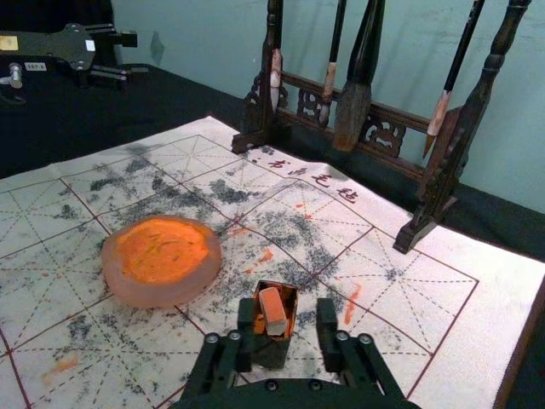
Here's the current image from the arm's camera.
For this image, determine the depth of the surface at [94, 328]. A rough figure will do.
About 0.23 m.
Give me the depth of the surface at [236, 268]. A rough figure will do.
About 0.28 m.
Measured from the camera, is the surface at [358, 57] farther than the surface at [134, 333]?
Yes.
